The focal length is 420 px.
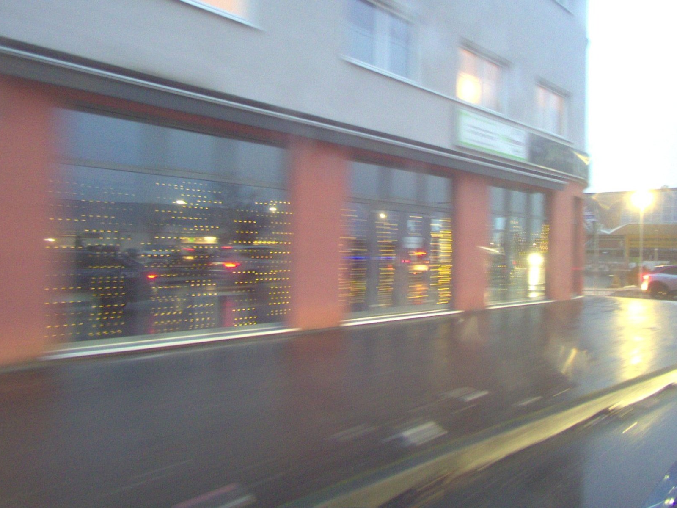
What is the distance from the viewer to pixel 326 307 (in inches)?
270

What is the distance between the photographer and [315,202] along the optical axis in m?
6.76

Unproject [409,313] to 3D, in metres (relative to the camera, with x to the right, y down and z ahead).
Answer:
(1.38, 1.12, 8.11)

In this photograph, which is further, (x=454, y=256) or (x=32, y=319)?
(x=454, y=256)

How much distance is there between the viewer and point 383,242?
7.72 meters

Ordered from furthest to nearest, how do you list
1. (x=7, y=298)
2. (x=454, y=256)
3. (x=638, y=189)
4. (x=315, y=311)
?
(x=638, y=189)
(x=454, y=256)
(x=315, y=311)
(x=7, y=298)

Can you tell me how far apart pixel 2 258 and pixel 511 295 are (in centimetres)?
1080

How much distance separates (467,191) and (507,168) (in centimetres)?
125

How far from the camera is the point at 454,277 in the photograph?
893 centimetres

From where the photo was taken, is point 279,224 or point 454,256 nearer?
point 279,224

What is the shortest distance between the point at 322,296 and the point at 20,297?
150 inches

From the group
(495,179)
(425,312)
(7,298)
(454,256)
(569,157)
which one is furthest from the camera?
(569,157)

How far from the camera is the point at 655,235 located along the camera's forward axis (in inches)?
1310

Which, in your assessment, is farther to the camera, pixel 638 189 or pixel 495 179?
pixel 638 189

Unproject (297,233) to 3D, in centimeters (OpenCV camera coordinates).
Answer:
(-63, -30, 656)

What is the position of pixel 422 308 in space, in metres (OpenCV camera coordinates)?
(1.69, 1.05, 8.37)

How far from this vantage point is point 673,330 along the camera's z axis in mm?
6959

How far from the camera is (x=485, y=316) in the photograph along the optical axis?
359 inches

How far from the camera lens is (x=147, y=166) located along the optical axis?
5459mm

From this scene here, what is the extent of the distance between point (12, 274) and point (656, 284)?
21909mm

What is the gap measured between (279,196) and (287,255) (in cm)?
97

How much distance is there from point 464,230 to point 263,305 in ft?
15.1

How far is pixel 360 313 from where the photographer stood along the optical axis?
7474 millimetres
